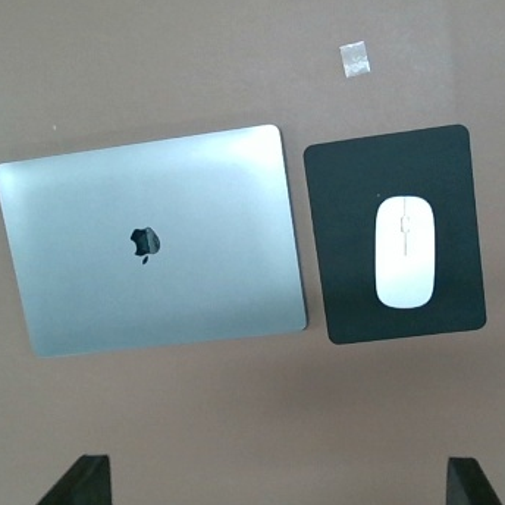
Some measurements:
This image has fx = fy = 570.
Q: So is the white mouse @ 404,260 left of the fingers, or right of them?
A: right
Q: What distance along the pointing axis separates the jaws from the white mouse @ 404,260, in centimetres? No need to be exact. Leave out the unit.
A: 41
